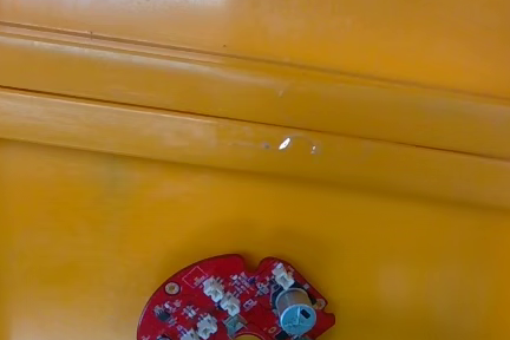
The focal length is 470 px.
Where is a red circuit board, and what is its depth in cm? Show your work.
Location: (181, 303)
Opposite edges: (138, 327), (320, 335)
Span in the image = √((320 - 138)² + (335 - 327)²) = 182 px
Real span ≈ 8.8 cm
Depth = focal length × real span / span in the image = 470 × 8.8 / 182 = 22.7 cm
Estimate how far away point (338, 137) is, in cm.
14.1
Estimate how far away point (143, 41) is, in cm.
19.3
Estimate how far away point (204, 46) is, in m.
0.193
